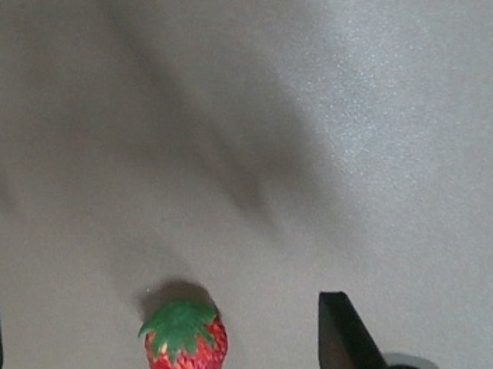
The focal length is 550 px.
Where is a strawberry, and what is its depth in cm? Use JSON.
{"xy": [186, 344], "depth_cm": 18.5}
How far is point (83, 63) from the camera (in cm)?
18.9
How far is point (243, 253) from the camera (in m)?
0.199
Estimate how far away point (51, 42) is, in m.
0.188
